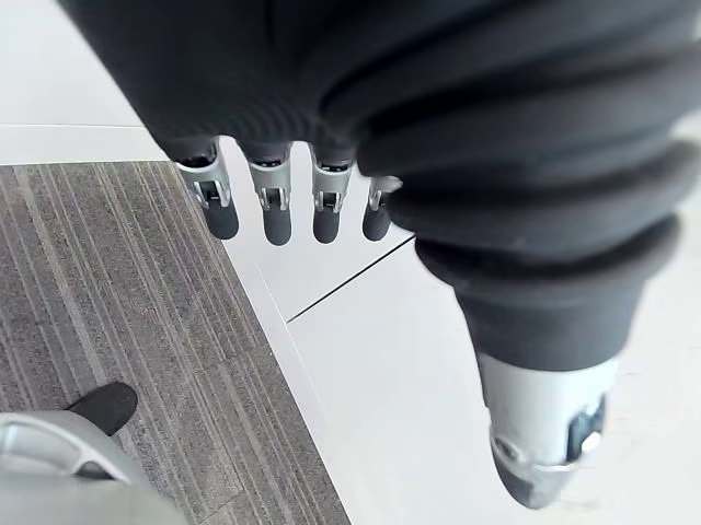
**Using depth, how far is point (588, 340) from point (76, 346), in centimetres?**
around 67.0 centimetres

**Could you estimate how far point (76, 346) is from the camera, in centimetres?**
around 51.7 centimetres

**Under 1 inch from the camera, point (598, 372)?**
nope

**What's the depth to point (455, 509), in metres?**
around 0.430 metres

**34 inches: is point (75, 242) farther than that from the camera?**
nope

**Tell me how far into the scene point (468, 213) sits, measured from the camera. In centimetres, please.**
around 6.2 centimetres

